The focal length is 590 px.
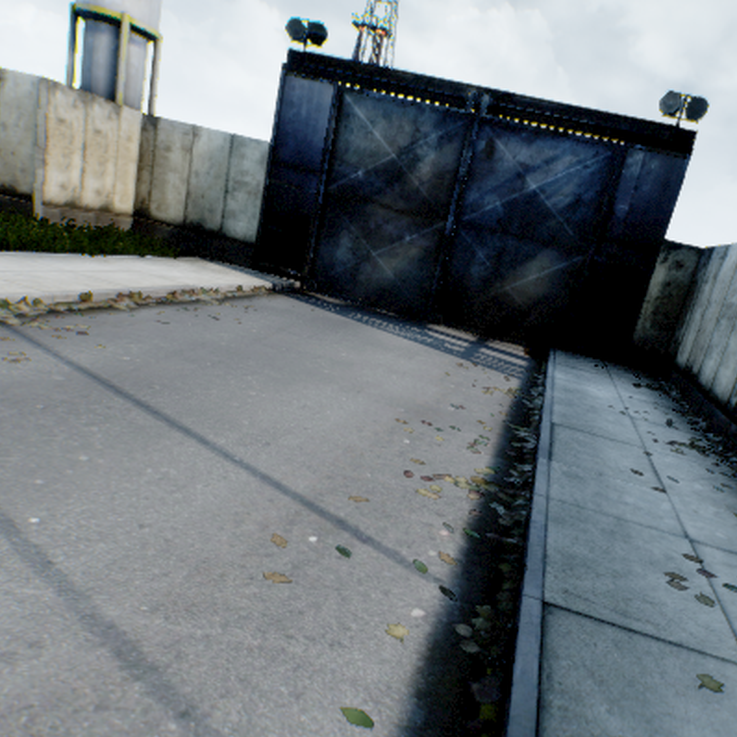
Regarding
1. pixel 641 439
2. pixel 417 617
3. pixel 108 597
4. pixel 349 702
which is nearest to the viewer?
pixel 349 702

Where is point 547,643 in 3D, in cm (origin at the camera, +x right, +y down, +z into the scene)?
(106, 163, 331)

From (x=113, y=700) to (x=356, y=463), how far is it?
341cm

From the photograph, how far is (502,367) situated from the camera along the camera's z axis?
12703mm

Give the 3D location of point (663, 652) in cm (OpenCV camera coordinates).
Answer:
(184, 177, 340)

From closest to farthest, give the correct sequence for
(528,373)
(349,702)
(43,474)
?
1. (349,702)
2. (43,474)
3. (528,373)

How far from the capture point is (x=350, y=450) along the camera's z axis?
6.26m

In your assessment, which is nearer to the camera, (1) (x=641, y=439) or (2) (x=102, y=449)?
(2) (x=102, y=449)

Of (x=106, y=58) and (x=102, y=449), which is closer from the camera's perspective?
(x=102, y=449)

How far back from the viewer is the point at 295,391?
794 centimetres

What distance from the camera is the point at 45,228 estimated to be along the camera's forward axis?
14.5 metres

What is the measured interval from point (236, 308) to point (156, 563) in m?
9.49

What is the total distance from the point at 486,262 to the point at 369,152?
4424 millimetres

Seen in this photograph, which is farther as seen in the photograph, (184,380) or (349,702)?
(184,380)

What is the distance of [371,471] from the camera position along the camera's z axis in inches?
230

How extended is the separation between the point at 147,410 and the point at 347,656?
3893 millimetres

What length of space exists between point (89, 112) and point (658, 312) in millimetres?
15919

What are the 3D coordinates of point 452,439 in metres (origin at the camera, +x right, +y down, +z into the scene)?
(1.07, 0.90, 7.27)

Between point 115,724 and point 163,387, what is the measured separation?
15.7 ft

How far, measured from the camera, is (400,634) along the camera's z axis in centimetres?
350

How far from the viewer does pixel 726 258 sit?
12.0 metres

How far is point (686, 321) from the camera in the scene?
13987 millimetres

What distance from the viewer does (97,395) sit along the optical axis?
21.2 ft
